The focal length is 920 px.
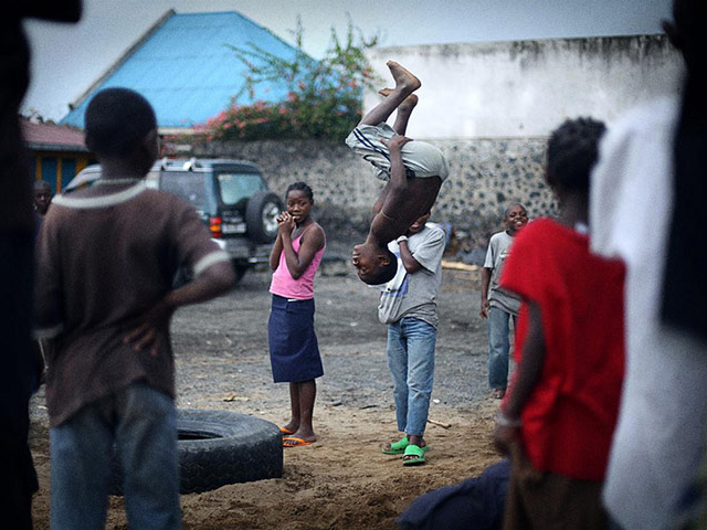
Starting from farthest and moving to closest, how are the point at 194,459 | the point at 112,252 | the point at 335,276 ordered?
the point at 335,276
the point at 194,459
the point at 112,252

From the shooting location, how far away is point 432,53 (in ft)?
67.7

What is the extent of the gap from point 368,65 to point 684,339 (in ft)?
68.1

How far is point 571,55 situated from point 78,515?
60.6 feet

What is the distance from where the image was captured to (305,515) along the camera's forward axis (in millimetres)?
4934

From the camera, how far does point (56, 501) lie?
300cm

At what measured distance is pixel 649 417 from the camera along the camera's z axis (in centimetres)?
201

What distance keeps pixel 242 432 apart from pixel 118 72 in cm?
2618

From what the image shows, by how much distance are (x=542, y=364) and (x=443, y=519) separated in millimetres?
1200

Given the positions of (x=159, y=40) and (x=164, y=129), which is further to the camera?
(x=159, y=40)

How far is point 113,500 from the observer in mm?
5181

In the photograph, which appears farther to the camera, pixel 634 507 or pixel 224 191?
pixel 224 191

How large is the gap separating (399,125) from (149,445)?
3066 millimetres

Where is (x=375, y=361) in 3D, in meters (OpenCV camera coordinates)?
(0.24, 1.08, 10.27)

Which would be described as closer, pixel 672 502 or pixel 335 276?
pixel 672 502

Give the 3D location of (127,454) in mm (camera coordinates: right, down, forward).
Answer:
(-726, 609, 2933)

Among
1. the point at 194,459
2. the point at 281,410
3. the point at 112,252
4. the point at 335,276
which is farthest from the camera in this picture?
the point at 335,276

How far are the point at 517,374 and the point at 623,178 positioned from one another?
741mm

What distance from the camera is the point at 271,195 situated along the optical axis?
51.8 feet

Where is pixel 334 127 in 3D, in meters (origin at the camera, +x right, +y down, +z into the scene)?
(-0.47, -3.32, 22.12)

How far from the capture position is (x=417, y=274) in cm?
650

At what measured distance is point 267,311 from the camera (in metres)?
13.8

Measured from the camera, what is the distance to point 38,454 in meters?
6.03
